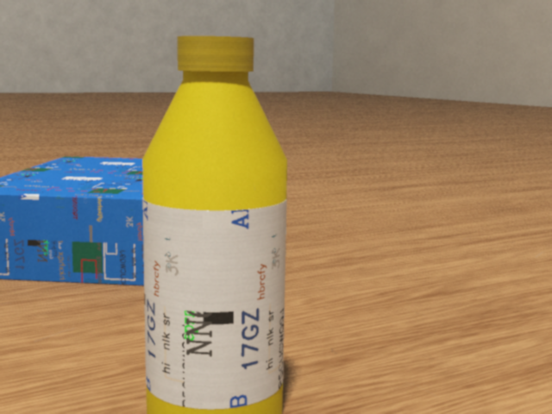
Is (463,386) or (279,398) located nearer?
(279,398)

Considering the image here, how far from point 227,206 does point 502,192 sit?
0.685 metres

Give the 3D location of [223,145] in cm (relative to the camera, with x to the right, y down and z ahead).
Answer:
(-1.9, -2.3, 27.6)

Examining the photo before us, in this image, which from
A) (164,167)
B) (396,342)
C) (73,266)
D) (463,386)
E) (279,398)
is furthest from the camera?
(73,266)

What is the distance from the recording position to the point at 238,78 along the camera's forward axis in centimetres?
28.6

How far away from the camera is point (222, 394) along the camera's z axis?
11.40 inches

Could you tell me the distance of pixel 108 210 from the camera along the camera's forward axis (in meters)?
0.490

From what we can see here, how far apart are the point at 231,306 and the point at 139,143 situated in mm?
1113

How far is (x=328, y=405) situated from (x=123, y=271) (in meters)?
0.215

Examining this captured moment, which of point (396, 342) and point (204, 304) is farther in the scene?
point (396, 342)

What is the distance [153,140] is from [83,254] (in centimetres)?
22.9

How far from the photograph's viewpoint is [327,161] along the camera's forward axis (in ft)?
3.787

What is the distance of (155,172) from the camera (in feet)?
0.925

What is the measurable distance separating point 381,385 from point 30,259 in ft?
0.877

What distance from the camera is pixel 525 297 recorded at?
48.9 cm

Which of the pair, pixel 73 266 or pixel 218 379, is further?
pixel 73 266

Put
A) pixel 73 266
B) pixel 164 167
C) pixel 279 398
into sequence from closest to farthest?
pixel 164 167, pixel 279 398, pixel 73 266

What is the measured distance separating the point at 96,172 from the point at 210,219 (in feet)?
1.134

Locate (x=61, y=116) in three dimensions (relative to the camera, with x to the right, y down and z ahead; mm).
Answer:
(-566, -238, 1967)

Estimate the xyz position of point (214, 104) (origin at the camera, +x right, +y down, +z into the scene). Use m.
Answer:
(-0.023, -0.038, 0.280)

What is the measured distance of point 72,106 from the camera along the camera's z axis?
241.4 cm

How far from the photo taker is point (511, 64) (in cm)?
306.7

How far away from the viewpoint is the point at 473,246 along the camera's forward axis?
0.626 metres
